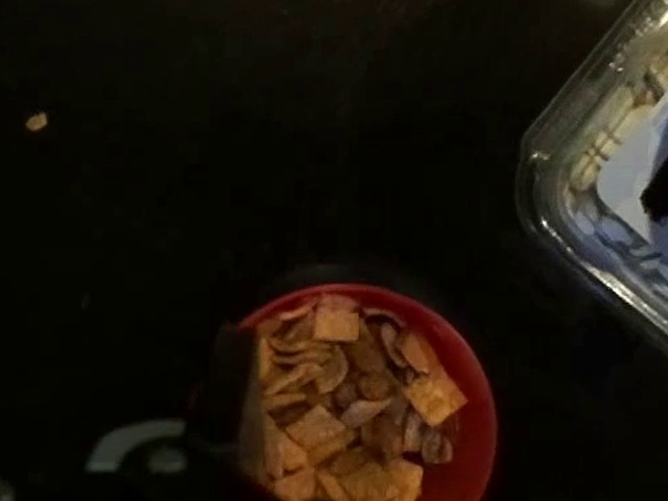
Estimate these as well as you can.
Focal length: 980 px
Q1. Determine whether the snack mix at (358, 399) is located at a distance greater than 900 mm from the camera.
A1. No.

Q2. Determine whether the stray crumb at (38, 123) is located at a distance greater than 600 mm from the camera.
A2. No.

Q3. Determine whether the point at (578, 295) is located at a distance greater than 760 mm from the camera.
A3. No.

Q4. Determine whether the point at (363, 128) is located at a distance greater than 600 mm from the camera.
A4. No.

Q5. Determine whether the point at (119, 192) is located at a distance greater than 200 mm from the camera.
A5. Yes.

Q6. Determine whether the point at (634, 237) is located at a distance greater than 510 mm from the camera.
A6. No.

